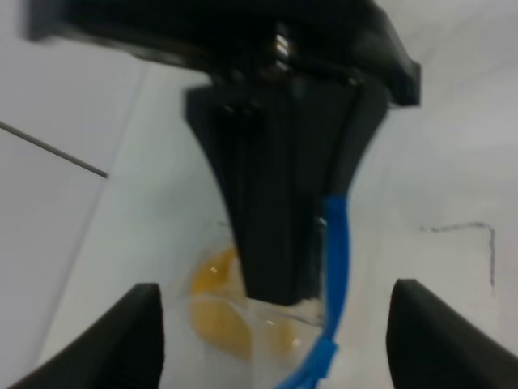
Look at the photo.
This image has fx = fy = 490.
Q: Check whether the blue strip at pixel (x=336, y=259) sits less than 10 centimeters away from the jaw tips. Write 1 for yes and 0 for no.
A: 1
